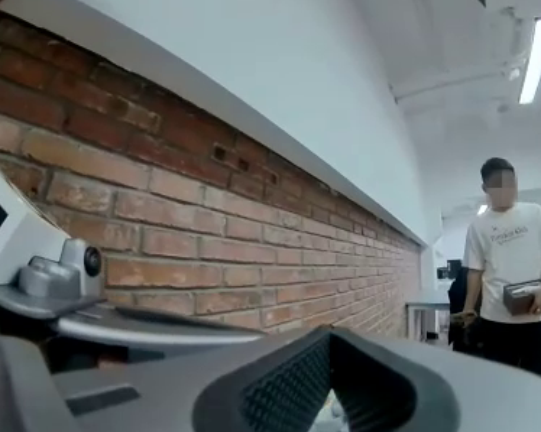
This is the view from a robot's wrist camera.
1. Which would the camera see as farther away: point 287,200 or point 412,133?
Point 412,133
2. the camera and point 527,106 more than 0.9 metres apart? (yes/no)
Yes
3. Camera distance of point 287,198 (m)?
0.70 metres
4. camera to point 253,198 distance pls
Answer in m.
0.61 metres
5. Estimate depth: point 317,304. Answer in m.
0.74 metres
